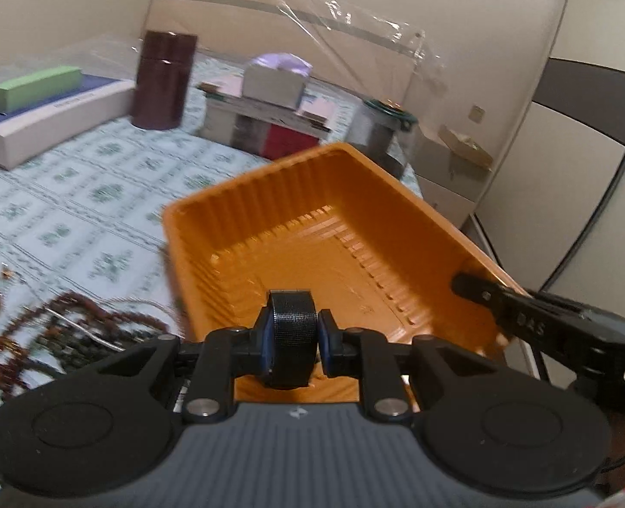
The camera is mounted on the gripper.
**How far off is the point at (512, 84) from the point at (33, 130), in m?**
2.018

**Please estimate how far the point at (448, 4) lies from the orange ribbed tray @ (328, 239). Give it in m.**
1.696

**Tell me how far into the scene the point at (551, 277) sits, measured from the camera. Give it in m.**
0.995

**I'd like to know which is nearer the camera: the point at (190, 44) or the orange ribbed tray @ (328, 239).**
orange ribbed tray @ (328, 239)

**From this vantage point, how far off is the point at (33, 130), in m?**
0.309

